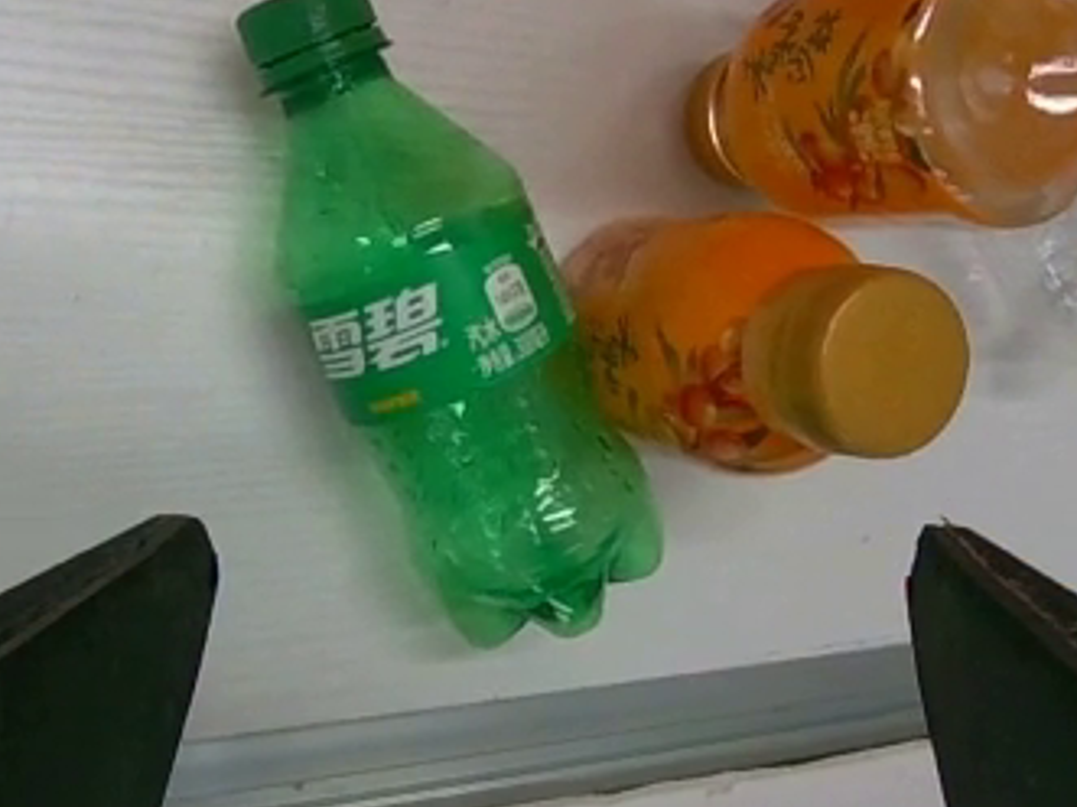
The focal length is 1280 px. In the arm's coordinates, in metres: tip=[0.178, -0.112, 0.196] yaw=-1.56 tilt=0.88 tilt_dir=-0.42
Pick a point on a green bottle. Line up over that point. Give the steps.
Green bottle: at (418, 278)
Where the gripper would land: (247, 400)
Error right in the image ≈ 0.025 m
Error up in the image ≈ 0.031 m
Image right, in the arm's axes = (cos(yaw), sin(yaw)) = (cos(-1.56), sin(-1.56)) = (0.011, -1.000)
Image up, in the arm's axes = (-sin(yaw), cos(yaw)) = (1.000, 0.011)
Move = error right × image right + error up × image up = 0.025 × (0.011, -1.000) + 0.031 × (1.000, 0.011) = (0.031, -0.025) m
Target = tip + move = (0.178, -0.112) + (0.031, -0.025) = (0.209, -0.137) m
Length of the move = √(0.031² + (-0.025)²) = 0.040 m
Lined up before the move (within 0.02 m)? 0.040 ≥ 0.02, so no
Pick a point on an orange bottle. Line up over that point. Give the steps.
Orange bottle: at (749, 346)
Where the gripper would land: (247, 400)
Error right in the image ≈ 0.087 m
Error up in the image ≈ 0.017 m
Image right, in the arm's axes = (cos(yaw), sin(yaw)) = (cos(-1.56), sin(-1.56)) = (0.011, -1.000)
Image up, in the arm's axes = (-sin(yaw), cos(yaw)) = (1.000, 0.011)
Move = error right × image right + error up × image up = 0.087 × (0.011, -1.000) + 0.017 × (1.000, 0.011) = (0.018, -0.087) m
Target = tip + move = (0.178, -0.112) + (0.018, -0.087) = (0.196, -0.199) m
Length of the move = √(0.018² + (-0.087)²) = 0.089 m
Lined up before the move (within 0.02 m)? 0.089 ≥ 0.02, so no
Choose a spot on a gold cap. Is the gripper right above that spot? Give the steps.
Gold cap: at (860, 346)
Where the gripper would land: (247, 400)
Error right in the image ≈ 0.097 m
Error up in the image ≈ 0.018 m
Image right, in the arm's axes = (cos(yaw), sin(yaw)) = (cos(-1.56), sin(-1.56)) = (0.011, -1.000)
Image up, in the arm's axes = (-sin(yaw), cos(yaw)) = (1.000, 0.011)
Move = error right × image right + error up × image up = 0.097 × (0.011, -1.000) + 0.018 × (1.000, 0.011) = (0.019, -0.097) m
Target = tip + move = (0.178, -0.112) + (0.019, -0.097) = (0.197, -0.209) m
Length of the move = √(0.019² + (-0.097)²) = 0.099 m
Lined up (within 0.02 m)? 0.099 ≥ 0.02, so no
